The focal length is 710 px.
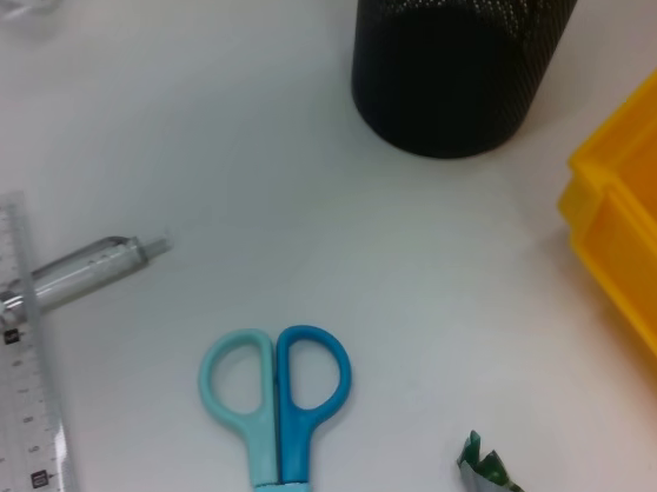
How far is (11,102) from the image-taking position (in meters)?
0.311

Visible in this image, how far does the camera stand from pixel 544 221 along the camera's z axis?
289 millimetres

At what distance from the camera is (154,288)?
0.272m

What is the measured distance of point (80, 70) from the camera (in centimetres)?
32.0

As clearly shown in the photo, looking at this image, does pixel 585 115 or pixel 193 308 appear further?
pixel 585 115

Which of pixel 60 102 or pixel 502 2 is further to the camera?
pixel 60 102

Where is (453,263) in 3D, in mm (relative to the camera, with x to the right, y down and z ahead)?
(49, 7, 279)

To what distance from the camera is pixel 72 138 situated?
0.302m

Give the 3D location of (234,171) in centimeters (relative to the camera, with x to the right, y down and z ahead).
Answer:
(-3.9, -3.1, 29.6)

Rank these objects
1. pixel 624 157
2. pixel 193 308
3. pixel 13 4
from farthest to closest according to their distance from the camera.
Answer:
pixel 13 4 > pixel 193 308 > pixel 624 157

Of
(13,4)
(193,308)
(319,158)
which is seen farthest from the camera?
(13,4)

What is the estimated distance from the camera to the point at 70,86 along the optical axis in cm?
31.5

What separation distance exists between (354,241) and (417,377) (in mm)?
59

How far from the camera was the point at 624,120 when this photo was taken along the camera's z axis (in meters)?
0.221

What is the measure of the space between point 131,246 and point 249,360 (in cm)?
6.3

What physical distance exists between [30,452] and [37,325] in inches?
1.75

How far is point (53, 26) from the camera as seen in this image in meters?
0.331

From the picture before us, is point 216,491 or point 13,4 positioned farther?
point 13,4

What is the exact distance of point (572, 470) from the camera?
24.5cm

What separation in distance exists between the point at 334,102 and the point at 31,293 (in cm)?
14.6

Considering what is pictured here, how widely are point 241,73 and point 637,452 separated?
0.722ft

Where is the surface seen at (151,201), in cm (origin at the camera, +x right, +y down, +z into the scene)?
(-7.2, -1.8, 28.9)

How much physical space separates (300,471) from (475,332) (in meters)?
0.082
